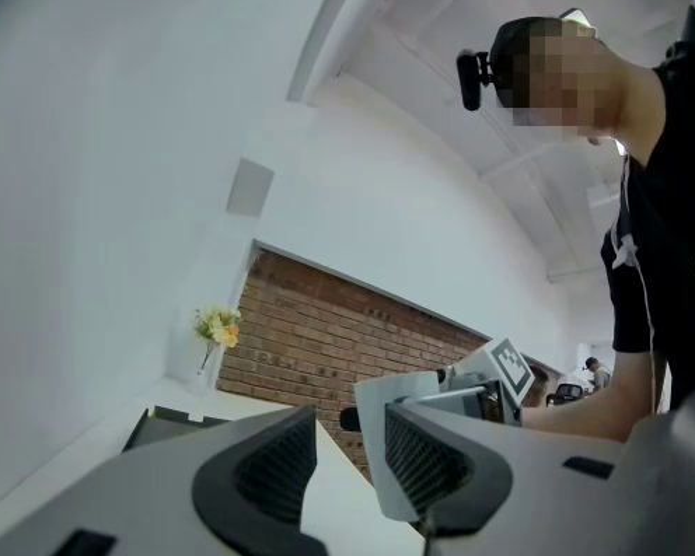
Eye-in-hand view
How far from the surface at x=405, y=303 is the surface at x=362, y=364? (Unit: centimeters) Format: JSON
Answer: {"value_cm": 43.3}
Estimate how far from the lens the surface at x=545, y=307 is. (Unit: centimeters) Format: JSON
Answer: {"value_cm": 221.1}
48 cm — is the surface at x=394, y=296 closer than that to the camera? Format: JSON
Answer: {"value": false}
